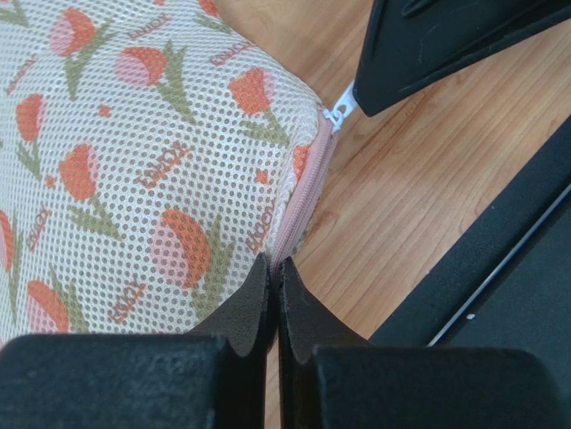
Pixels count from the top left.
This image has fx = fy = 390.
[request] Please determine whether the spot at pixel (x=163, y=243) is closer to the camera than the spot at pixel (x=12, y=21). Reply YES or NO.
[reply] YES.
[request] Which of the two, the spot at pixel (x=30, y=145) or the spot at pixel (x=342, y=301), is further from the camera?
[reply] The spot at pixel (x=342, y=301).
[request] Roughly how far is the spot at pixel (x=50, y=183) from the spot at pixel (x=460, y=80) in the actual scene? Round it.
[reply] Roughly 21 centimeters.
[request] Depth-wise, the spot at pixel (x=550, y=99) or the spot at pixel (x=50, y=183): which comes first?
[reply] The spot at pixel (x=50, y=183).
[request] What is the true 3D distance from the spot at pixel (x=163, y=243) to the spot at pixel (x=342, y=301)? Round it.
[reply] Roughly 10 centimeters.
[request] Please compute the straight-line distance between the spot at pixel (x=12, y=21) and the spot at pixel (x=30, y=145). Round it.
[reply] Roughly 7 centimeters.
